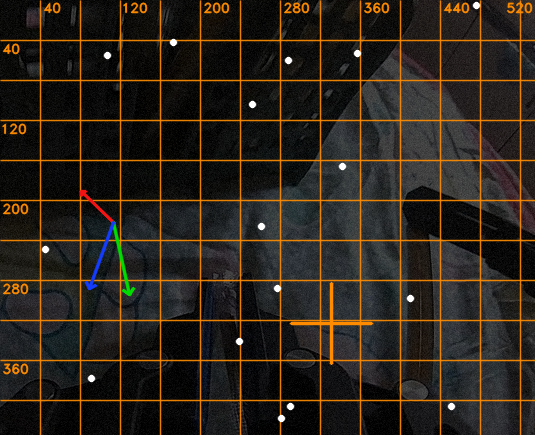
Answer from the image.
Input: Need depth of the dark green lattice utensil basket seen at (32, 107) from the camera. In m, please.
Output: 0.086 metres.
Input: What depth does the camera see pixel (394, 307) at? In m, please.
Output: 0.168 metres.
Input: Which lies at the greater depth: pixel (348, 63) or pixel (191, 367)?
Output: Pixel (348, 63).
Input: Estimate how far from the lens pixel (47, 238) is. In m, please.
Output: 0.114 metres.
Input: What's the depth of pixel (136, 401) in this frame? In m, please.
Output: 0.062 metres.
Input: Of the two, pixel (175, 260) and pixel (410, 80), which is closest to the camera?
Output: Pixel (175, 260).
